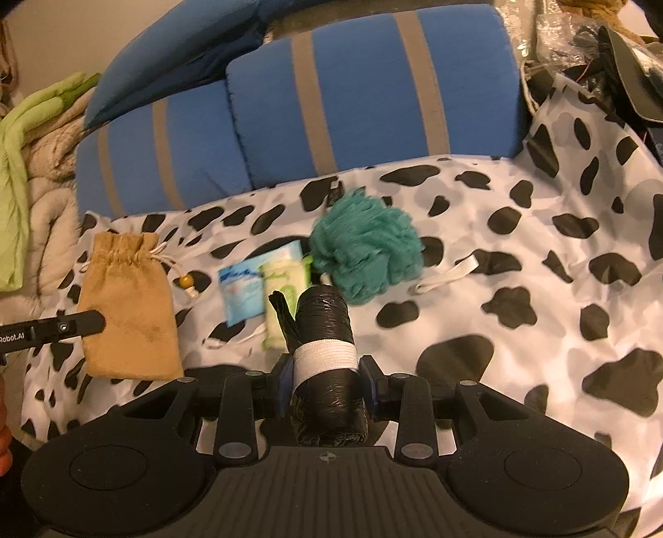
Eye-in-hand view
(1) How far away does the black bag roll sit from the point where this was shot? Answer in a sentence.
Solution: The distance from the camera to the black bag roll is 136 mm.
(2) What's the depth of the teal bath pouf in this frame? Answer in a sentence.
Solution: The teal bath pouf appears at a camera distance of 317 mm.
(3) Measure the width of the teal bath pouf from the image. Tell me briefly.
Solution: The teal bath pouf is approximately 128 mm in width.
(4) Judging from the image, how far is the teal bath pouf seen at x=367, y=252 from the black bag roll seen at x=325, y=331? Answer in a sentence.
Solution: The direct distance between the teal bath pouf and the black bag roll works out to 194 mm.
